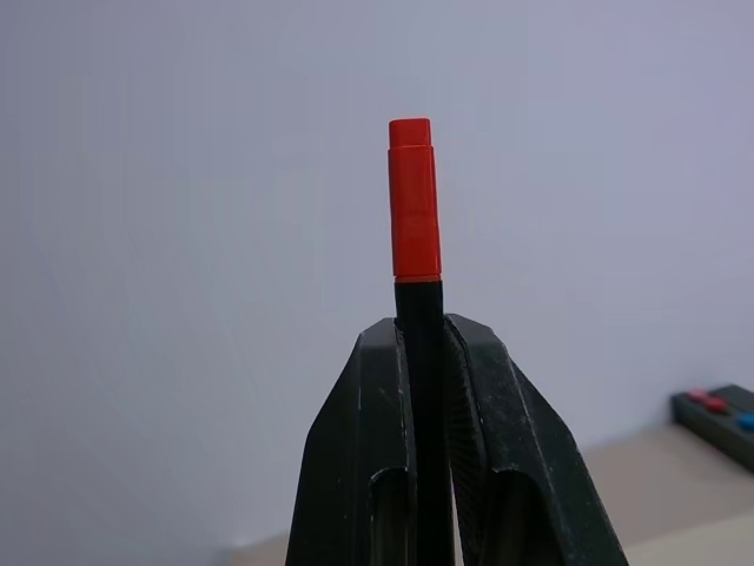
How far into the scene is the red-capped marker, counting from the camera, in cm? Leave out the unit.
10
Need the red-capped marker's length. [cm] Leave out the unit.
4
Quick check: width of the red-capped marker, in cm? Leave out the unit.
1
